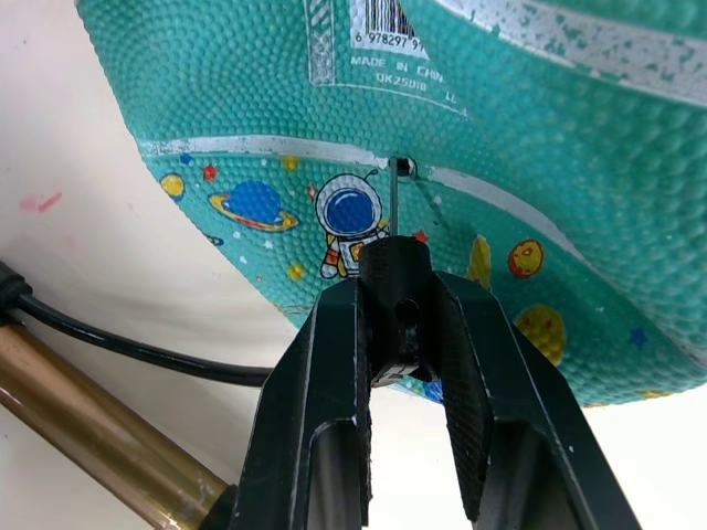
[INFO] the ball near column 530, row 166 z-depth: 6.3 cm
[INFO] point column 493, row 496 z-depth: 6.5 cm
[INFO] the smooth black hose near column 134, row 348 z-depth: 17.9 cm
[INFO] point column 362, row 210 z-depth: 12.4 cm
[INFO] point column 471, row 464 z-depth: 6.9 cm
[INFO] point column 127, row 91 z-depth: 11.1 cm
